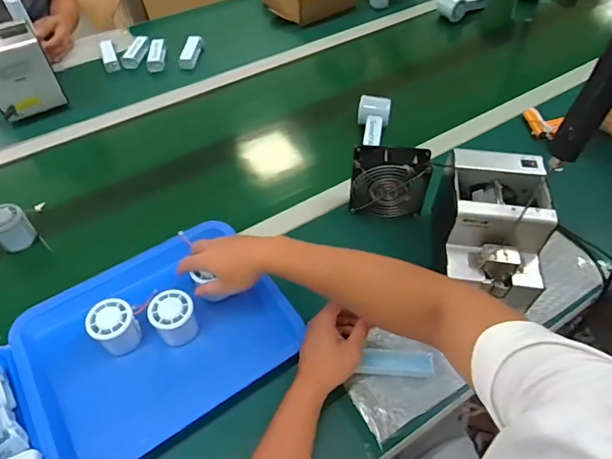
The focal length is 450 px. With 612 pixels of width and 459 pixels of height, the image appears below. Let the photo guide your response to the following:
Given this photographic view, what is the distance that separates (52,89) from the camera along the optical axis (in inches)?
36.03

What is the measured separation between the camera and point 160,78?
3.604ft

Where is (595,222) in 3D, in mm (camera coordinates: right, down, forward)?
(519, -12, 805)

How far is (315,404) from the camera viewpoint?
1.756 ft

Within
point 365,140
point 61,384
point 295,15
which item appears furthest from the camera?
point 295,15

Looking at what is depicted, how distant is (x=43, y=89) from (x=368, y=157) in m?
0.69

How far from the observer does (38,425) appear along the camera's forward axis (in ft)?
1.71

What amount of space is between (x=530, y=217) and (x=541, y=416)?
1.097 feet

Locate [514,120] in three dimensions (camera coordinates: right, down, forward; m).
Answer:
(0.432, -0.226, 0.928)

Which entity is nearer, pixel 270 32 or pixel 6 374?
pixel 6 374

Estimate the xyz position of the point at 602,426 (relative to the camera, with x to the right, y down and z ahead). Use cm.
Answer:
(16.8, 11.2, 25.4)

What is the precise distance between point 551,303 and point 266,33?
992mm

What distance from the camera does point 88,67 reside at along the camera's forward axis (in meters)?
1.02

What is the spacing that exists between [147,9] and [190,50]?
0.28m

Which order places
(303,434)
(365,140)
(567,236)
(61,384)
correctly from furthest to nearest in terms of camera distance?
(365,140)
(567,236)
(61,384)
(303,434)

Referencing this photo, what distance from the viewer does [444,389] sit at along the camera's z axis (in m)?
0.56

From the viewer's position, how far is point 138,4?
3.993 feet

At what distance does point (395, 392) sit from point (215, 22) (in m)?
1.07

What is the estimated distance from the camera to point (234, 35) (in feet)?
4.03

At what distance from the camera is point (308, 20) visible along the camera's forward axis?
1200 millimetres

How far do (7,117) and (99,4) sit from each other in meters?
0.61

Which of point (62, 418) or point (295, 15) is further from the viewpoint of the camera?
point (295, 15)

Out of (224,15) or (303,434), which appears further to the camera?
(224,15)
